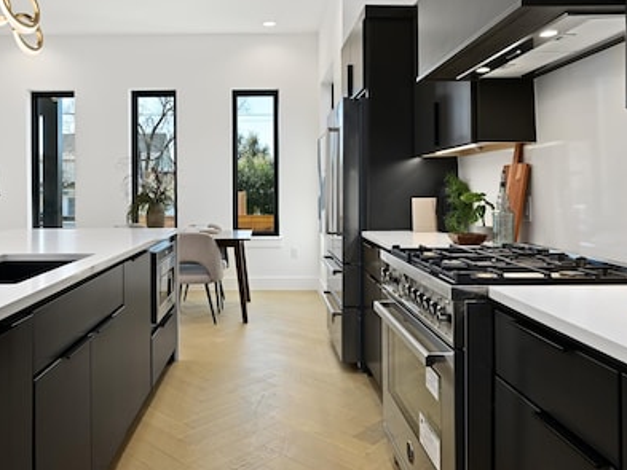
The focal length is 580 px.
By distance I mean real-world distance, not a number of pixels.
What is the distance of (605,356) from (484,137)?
1620mm

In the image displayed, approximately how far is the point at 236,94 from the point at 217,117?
35 centimetres

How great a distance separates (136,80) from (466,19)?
5.38 meters

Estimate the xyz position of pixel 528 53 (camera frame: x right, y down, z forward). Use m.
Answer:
(0.71, -0.61, 1.95)

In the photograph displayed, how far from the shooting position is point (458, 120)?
2.72m

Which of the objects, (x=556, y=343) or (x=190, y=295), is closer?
(x=556, y=343)

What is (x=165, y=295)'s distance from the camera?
326 cm

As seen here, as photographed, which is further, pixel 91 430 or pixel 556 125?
pixel 556 125

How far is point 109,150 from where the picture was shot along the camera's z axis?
20.8 ft

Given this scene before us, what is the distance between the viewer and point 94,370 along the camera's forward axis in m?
1.91

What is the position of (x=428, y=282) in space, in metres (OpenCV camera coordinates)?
(0.35, 0.14, 1.81)

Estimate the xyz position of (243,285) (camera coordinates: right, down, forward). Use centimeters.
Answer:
(-60, 43, 489)

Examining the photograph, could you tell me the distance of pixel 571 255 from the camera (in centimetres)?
223

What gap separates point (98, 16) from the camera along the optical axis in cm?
559

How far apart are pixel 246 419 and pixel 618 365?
6.86 ft

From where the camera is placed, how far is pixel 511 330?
1.44m

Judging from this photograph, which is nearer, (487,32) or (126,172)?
(487,32)

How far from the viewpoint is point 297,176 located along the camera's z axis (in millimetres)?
6463

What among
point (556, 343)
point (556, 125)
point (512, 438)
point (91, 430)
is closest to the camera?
point (556, 343)

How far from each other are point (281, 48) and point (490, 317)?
17.7 ft

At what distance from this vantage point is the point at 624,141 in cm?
194

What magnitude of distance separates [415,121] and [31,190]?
4.91 m

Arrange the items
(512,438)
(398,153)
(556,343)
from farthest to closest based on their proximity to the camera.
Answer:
(398,153) > (512,438) > (556,343)
